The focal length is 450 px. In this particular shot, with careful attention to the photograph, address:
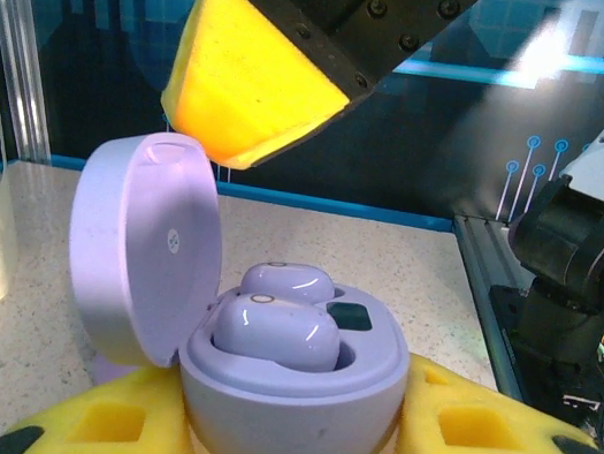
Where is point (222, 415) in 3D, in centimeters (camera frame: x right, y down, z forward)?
(-1.1, 2.7, 6.3)

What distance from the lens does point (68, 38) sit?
703 millimetres

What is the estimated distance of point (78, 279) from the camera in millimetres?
60

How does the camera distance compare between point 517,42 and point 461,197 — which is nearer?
point 517,42

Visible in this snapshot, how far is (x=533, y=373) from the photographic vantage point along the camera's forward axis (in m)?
0.37

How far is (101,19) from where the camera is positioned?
26.79 inches

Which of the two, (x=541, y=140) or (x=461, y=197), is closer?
(x=541, y=140)

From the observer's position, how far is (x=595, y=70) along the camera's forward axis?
585 mm

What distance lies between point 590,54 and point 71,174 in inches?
29.78

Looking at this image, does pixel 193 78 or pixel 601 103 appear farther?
pixel 601 103

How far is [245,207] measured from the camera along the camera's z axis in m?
0.64

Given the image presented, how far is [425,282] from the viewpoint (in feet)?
1.65

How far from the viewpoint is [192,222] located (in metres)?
0.10

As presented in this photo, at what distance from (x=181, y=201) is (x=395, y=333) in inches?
1.93

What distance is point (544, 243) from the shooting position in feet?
1.14

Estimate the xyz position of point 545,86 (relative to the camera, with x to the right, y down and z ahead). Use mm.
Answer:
(327, -187, 603)

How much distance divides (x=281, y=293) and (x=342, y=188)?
2.072 feet

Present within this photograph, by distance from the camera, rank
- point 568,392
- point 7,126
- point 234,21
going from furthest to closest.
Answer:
point 7,126 → point 568,392 → point 234,21

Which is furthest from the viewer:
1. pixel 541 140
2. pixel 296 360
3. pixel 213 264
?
pixel 541 140

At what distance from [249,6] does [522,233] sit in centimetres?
31.0

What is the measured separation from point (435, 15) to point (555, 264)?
0.27 meters

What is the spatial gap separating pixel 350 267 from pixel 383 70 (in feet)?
1.24

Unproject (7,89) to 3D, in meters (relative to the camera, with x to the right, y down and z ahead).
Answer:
(-0.488, -0.228, 0.718)
